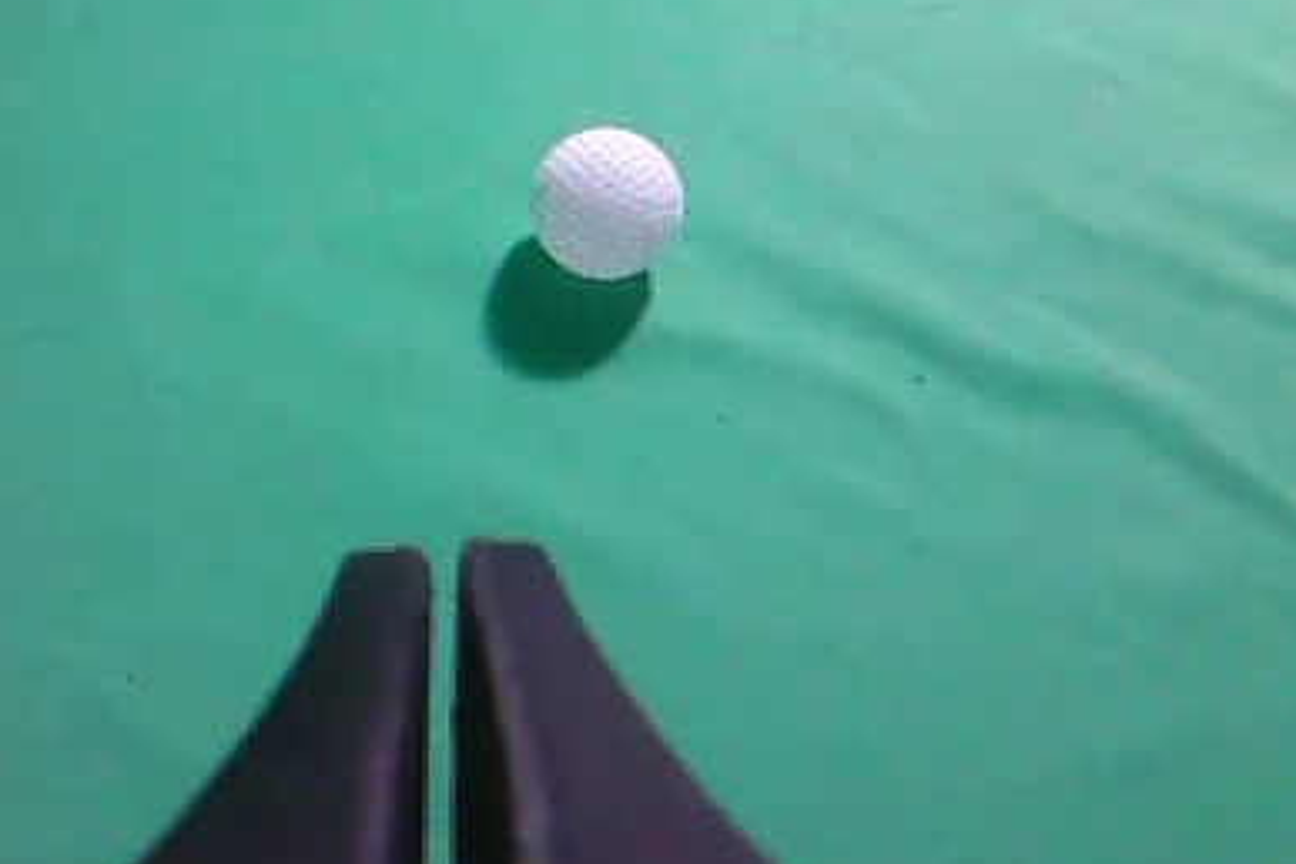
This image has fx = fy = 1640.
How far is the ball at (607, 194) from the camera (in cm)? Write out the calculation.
Physical span ≈ 3.9 cm
Edge pixels: (607, 128), (607, 279)
Span in pixels = 279 − 128 = 151 px
Distance from the camera = focal length × physical span ÷ span in pixels = 1640 × 3.9 ÷ 151 = 42.4 cm
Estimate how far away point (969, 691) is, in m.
0.37
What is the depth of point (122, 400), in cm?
42.3
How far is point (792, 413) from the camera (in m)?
0.42
